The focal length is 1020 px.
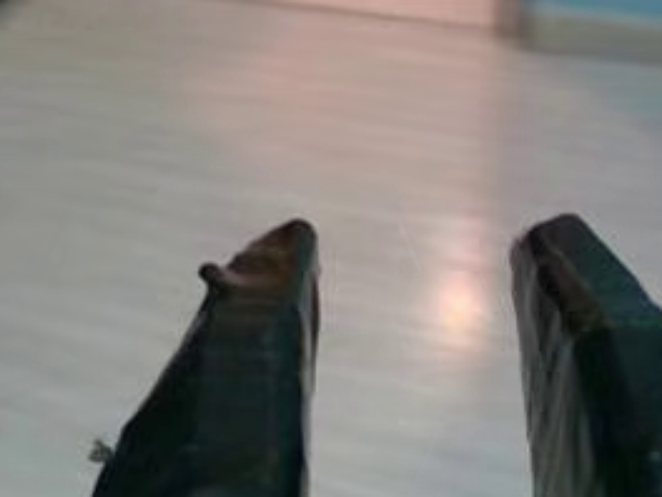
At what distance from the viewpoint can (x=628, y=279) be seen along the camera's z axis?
94 mm

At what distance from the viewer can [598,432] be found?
7.4cm

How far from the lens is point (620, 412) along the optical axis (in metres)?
0.073

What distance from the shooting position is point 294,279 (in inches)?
3.40
